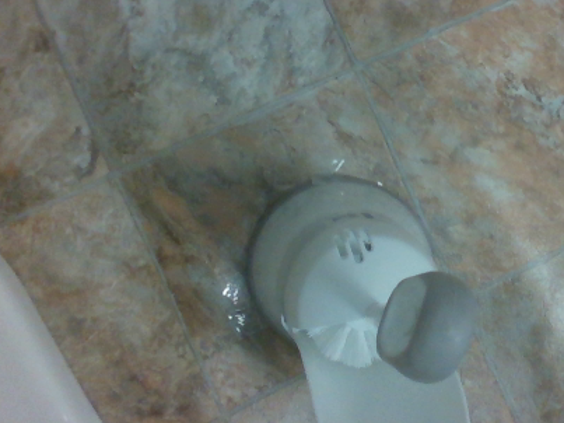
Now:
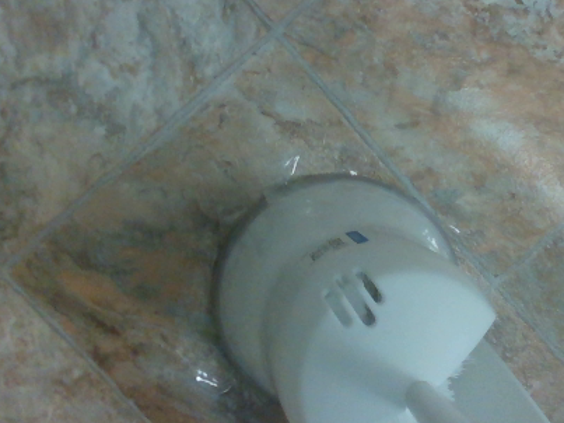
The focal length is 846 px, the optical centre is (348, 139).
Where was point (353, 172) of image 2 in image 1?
[379, 183]
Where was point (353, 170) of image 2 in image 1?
[380, 181]
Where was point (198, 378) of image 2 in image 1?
[223, 294]
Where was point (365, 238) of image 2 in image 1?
[373, 217]
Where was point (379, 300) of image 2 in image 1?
[370, 249]
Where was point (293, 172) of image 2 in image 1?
[336, 170]
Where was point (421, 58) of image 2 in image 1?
[454, 117]
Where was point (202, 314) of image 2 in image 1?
[242, 250]
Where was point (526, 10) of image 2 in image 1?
[542, 107]
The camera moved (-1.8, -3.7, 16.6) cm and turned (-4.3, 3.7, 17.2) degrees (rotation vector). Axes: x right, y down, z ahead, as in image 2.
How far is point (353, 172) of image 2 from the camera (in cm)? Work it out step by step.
Match in image 1: (379, 183)
Lens distortion: small
Without the rotation = (379, 183) rotated by (4.3, -3.7, -17.2) degrees = (327, 117)
Parallax in y = 117 - 172 = -55 px
Pixels from centre = 117 - 139 = -22 px
Depth = (focal length * move down - pixels from centre * move ahead) / parallax = (846 * (-3.7) - (-22) * 16.6) / (-55) = (-3130.2 - (-365.2)) / (-55) = -2765 / (-55) = 50.3 cm
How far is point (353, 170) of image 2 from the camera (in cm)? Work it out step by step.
Match in image 1: (380, 181)
Lens distortion: small
Without the rotation = (380, 181) rotated by (4.3, -3.7, -17.2) degrees = (328, 115)
Parallax in y = 115 - 170 = -55 px
Pixels from centre = 115 - 139 = -24 px
Depth = (focal length * move down - pixels from centre * move ahead) / parallax = (846 * (-3.7) - (-24) * 16.6) / (-55) = (-3130.2 - (-398.4)) / (-55) = -2731.8 / (-55) = 49.7 cm
